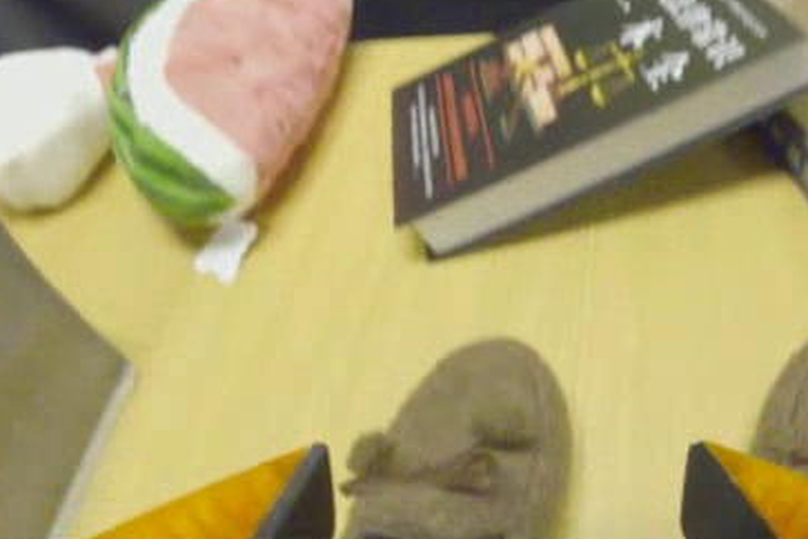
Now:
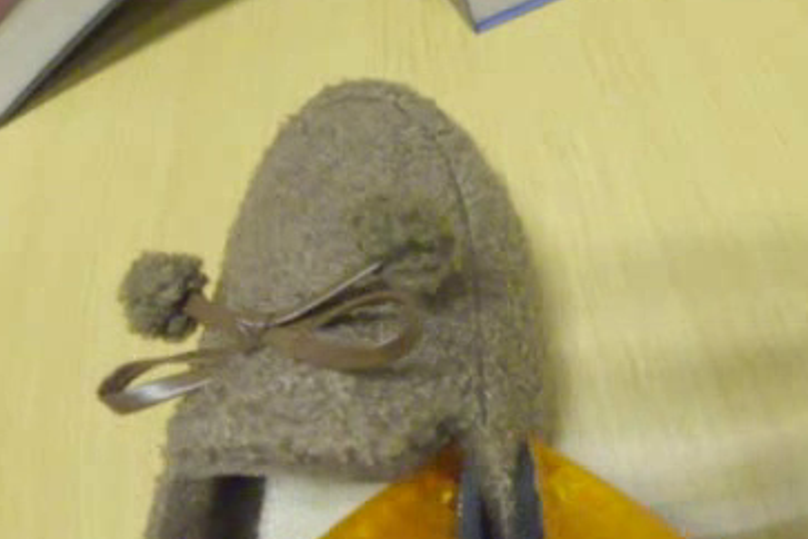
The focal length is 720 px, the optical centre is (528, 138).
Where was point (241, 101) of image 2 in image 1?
[697, 300]
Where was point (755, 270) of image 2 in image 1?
out of view
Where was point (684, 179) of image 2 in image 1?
out of view
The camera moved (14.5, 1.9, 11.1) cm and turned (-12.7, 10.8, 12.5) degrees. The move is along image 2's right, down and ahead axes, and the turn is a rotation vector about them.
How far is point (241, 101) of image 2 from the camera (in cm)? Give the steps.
Match in image 1: (697, 300)
Lens distortion: too large to triangulate
Depth by eye ≈ 27.6 cm
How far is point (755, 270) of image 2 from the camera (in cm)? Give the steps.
Match in image 1: out of view, so can't triangulate
Depth by eye ≈ 19.5 cm
